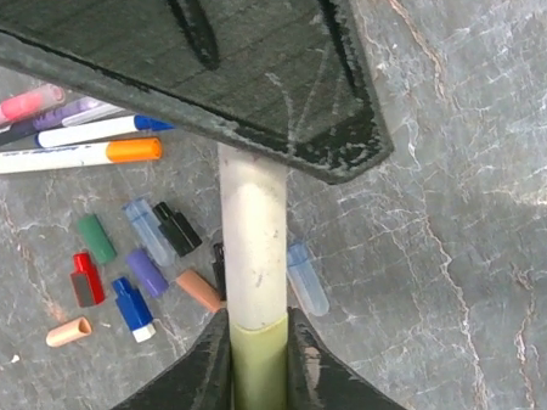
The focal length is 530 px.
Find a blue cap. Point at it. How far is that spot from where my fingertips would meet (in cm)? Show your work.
Where the fingertips would meet: pixel (260, 321), depth ~ 14.9 cm
Blue cap: pixel (135, 312), depth ~ 32.6 cm
Ahead = object depth - fingertip depth = 32.6 - 14.9 = 17.7 cm
Right of the fingertips ~ -8.0 cm
Down from the fingertips ~ 1.6 cm
Straight-line distance = sqrt(ahead**2 + right**2 + down**2) = sqrt(17.7**2 + (-8.0)**2 + 1.6**2) = 19.5 cm
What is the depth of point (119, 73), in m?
0.074
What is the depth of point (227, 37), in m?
0.078
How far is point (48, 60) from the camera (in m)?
0.069
